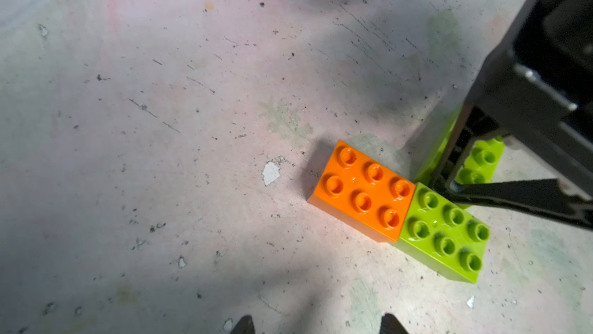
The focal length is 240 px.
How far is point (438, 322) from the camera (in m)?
0.133
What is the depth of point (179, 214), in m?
0.119
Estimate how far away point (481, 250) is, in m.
0.126
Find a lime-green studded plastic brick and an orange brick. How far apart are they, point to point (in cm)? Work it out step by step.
Lime-green studded plastic brick: at (445, 237), depth: about 11.7 cm
Orange brick: at (361, 192), depth: about 11.5 cm
Difference in the image plane: about 4.6 cm
Depth difference = 11.7 - 11.5 = 0.2 cm
Straight-line distance = sqrt(difference in the image plane^2 + depth difference^2) = sqrt(4.6^2 + 0.2^2) = 4.6 cm
